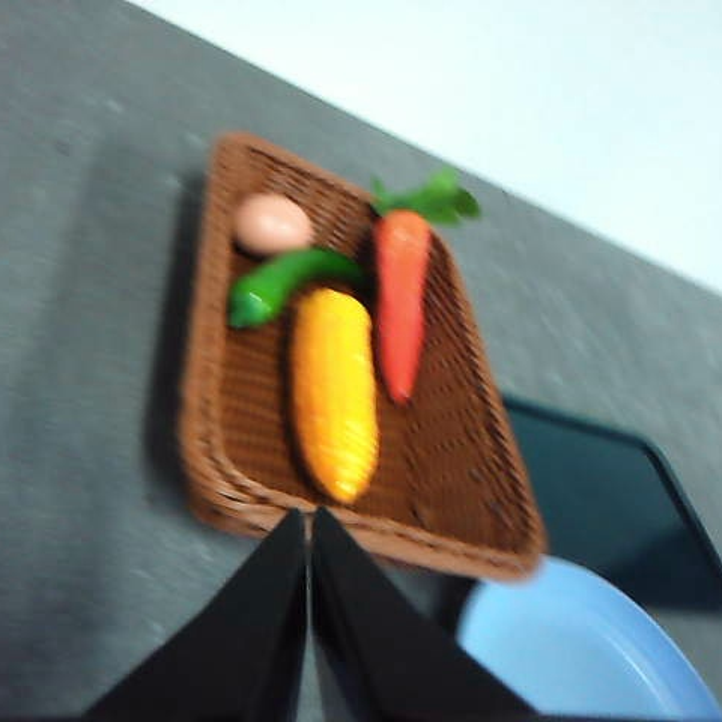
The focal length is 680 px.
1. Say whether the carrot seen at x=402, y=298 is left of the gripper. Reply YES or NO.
NO
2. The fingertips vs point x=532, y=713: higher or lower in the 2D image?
higher
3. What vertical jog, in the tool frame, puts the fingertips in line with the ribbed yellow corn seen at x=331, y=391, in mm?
68 millimetres down
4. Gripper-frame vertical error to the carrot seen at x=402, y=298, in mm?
50 millimetres down
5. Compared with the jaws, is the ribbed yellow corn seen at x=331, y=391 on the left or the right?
right
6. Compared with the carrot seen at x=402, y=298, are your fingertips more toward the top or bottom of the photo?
bottom
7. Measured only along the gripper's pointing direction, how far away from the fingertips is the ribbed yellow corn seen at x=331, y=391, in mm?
222 millimetres
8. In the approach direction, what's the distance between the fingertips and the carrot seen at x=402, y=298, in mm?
341 millimetres
